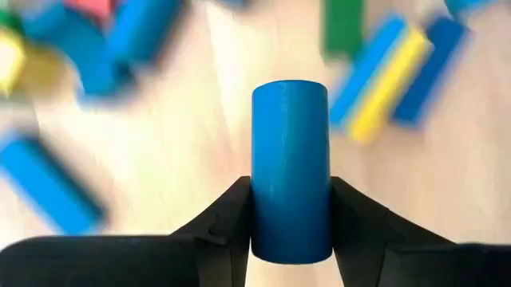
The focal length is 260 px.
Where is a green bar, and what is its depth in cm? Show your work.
Location: (343, 27)
Edge pixels: (323, 29), (362, 29)
Size in the image = 362 − 323 = 39 px
True size ≈ 2.4 cm
Distance = focal length × true size ÷ size in the image = 260 × 2.4 ÷ 39 = 16.0 cm
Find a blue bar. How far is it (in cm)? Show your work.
Location: (290, 102)
Edge pixels: (291, 80), (291, 263)
Size in the image = 263 − 80 = 183 px
True size ≈ 6.0 cm
Distance = focal length × true size ÷ size in the image = 260 × 6.0 ÷ 183 = 8.5 cm
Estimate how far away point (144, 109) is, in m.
0.185
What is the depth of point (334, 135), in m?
0.182
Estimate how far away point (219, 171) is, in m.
0.188
